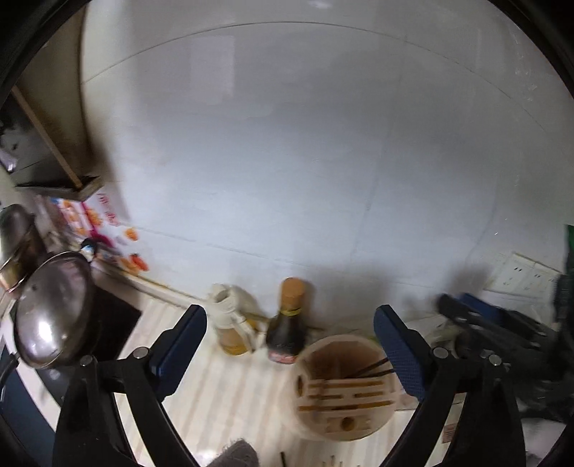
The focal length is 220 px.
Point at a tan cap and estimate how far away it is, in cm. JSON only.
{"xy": [291, 287], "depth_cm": 26.9}
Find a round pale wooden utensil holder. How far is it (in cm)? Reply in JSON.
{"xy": [332, 406], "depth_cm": 19.3}
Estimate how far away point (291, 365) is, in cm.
39.9
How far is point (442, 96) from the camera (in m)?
0.12
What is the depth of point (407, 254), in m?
0.25
